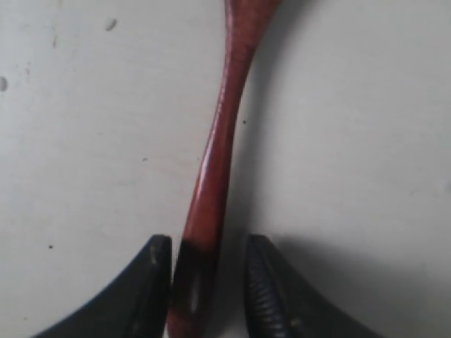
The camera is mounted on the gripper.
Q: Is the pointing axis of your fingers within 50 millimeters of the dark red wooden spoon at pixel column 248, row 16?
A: no
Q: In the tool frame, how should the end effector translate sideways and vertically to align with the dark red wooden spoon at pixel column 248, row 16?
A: right: 1.2 centimeters / up: 7.4 centimeters
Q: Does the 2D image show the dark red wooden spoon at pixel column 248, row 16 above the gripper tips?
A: yes
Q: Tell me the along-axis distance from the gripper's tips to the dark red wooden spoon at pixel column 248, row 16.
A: 2.1 centimeters
